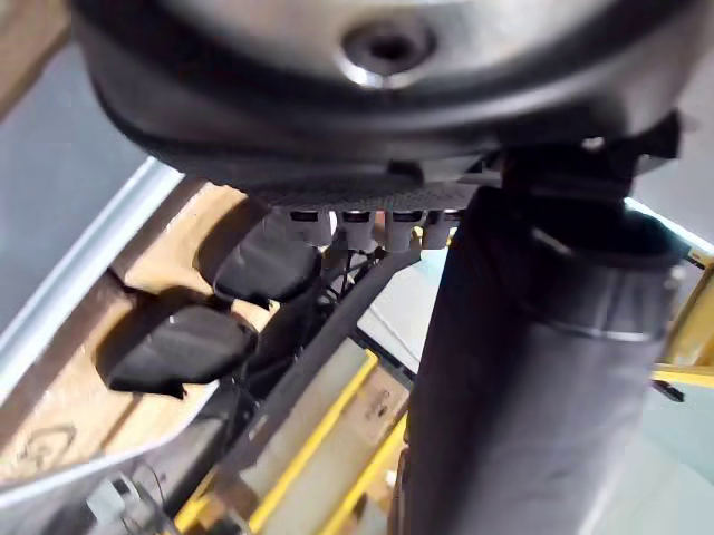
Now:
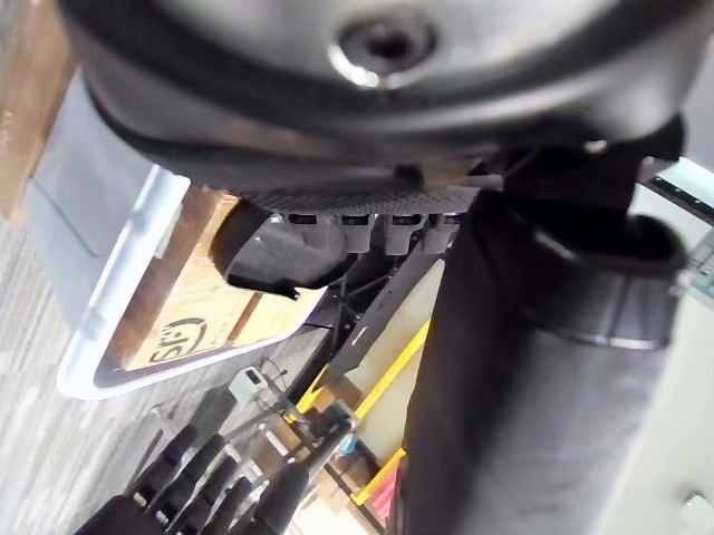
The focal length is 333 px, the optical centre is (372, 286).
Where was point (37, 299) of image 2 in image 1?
out of view
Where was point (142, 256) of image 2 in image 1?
[18, 366]
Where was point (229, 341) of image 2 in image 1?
[100, 449]
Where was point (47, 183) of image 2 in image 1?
out of view
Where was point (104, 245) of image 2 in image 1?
out of view
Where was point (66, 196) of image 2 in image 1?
out of view
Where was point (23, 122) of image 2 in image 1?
out of view
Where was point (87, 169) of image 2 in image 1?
out of view
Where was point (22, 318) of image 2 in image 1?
out of view
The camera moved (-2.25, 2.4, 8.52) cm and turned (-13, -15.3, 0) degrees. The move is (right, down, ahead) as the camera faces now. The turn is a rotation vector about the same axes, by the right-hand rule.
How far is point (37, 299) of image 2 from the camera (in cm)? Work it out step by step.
Same point in image 1: out of view, so can't triangulate
Depth ≈ 81.8 cm
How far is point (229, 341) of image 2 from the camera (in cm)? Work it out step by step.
Same point in image 1: (100, 449)
Lens distortion: small
Corrected for the turn = (100, 449) rotated by (13, 15.3, 0) degrees = (237, 347)
Shift in x = 237 - 229 = 8 px, too small to triangulate
Depth ≈ 57.0 cm
